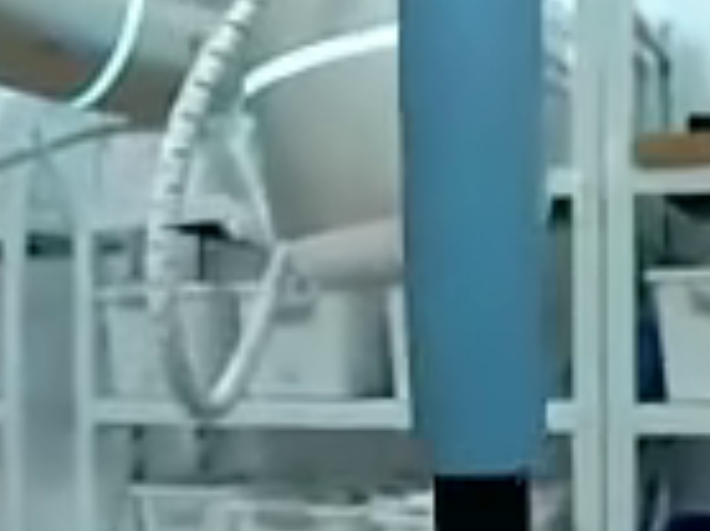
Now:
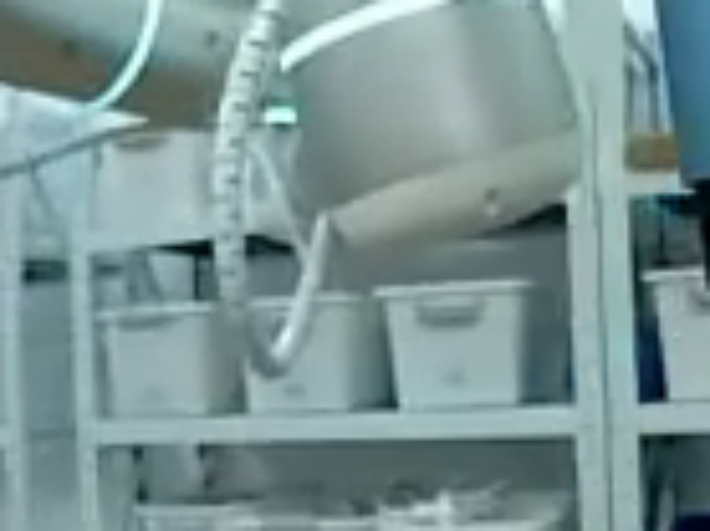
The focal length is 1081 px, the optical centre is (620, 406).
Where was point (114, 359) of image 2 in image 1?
[115, 338]
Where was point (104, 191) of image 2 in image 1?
[108, 170]
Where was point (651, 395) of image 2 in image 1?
[649, 395]
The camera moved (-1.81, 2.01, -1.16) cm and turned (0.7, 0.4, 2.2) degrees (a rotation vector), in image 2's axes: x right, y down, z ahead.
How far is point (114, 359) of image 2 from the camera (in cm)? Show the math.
Same point in image 1: (115, 338)
Lens distortion: too large to triangulate
Depth by eye: about 216.9 cm
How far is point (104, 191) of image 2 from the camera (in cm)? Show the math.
Same point in image 1: (108, 170)
Lens distortion: too large to triangulate
Depth by eye: about 216.1 cm
